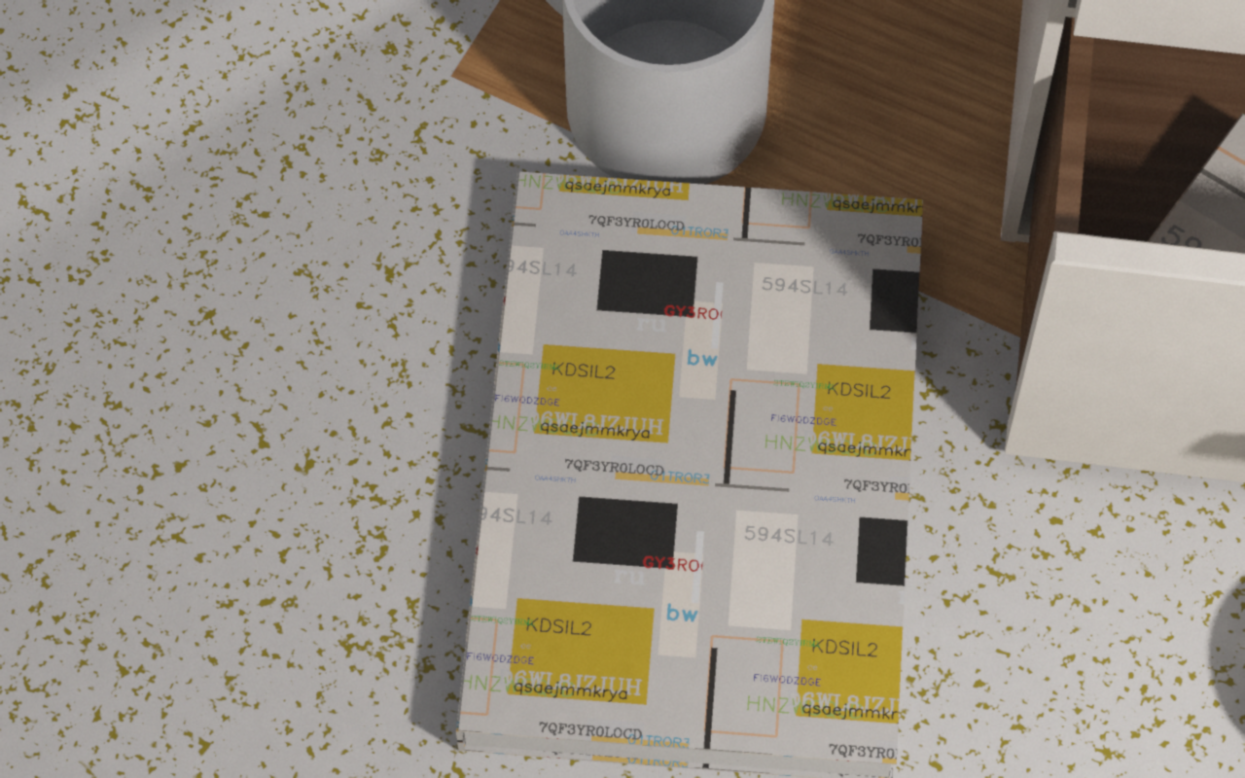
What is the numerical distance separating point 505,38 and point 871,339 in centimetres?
20.1

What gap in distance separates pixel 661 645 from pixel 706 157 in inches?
7.85

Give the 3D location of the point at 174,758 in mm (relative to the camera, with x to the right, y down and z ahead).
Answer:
(-159, 131, 1146)

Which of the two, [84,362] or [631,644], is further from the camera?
[84,362]

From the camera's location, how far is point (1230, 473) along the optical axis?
117.7 centimetres

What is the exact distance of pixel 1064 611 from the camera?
116.9cm

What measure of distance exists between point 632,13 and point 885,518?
0.24 metres

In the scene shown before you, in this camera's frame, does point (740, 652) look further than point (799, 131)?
No

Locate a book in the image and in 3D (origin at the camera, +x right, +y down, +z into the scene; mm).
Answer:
[696,479], at (27, 33, 1168)

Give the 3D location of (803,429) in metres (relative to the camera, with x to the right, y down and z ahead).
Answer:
(0.066, 0.015, 1.177)

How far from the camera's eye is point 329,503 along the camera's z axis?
3.899 feet

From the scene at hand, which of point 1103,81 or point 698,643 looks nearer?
point 698,643

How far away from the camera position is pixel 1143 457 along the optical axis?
1175mm

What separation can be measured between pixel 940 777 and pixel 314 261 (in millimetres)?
310

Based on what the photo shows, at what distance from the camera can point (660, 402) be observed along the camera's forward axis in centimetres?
118.2

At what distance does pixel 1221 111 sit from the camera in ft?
4.10

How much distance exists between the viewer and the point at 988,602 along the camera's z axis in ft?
3.84

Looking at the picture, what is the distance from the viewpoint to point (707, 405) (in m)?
1.18
